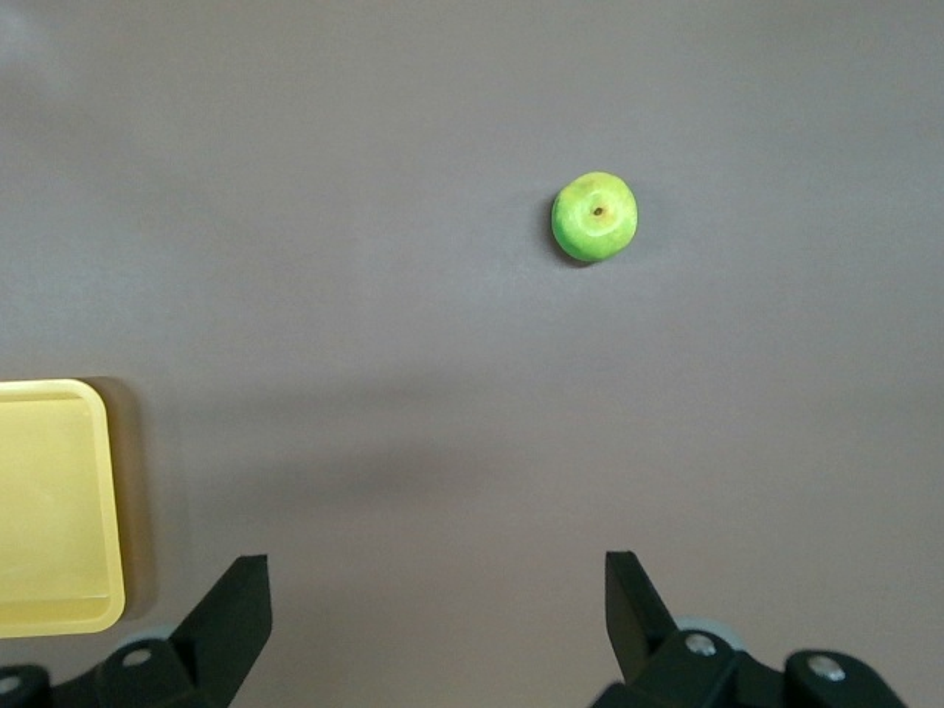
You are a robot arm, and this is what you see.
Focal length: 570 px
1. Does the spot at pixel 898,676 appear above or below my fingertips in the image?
below
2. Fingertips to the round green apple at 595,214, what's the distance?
420 millimeters
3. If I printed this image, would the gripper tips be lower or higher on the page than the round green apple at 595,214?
lower
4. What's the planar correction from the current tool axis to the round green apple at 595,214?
123 millimeters to the right, then 147 millimeters up
